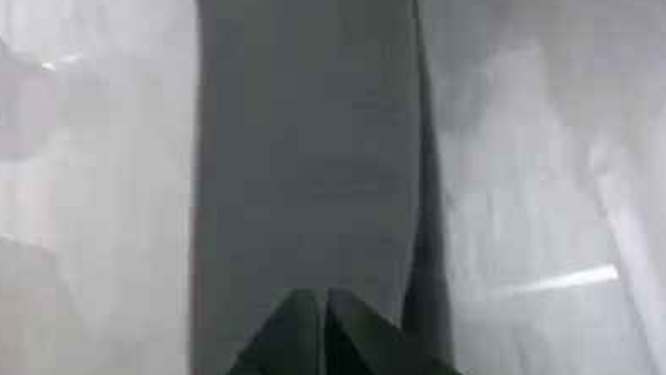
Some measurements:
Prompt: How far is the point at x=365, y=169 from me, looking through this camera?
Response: About 18.9 centimeters.

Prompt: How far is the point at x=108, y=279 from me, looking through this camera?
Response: About 20.7 centimeters.

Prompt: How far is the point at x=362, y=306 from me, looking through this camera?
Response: About 9.6 centimeters.

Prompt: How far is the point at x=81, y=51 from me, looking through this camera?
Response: About 24.6 centimeters.

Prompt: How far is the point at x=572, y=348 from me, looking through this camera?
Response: About 16.0 centimeters.

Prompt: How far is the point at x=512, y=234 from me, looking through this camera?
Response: About 17.3 centimeters.

